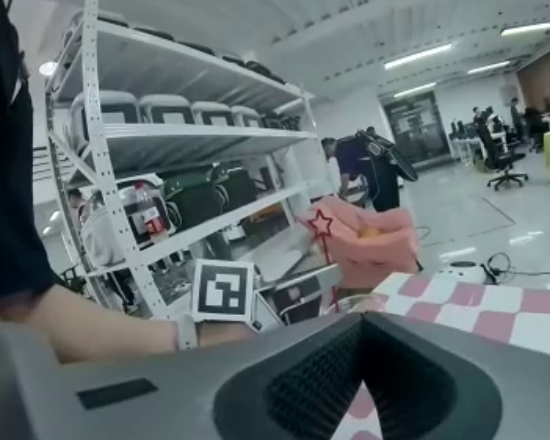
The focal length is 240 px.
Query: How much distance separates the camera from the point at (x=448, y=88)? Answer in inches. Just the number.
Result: 146
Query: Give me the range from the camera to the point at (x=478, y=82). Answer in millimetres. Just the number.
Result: 3319
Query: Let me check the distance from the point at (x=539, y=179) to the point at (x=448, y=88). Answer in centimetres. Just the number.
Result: 298
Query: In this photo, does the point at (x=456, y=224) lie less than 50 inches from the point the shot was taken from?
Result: No.
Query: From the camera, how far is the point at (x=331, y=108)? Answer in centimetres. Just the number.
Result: 466
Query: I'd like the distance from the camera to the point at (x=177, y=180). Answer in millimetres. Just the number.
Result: 1124
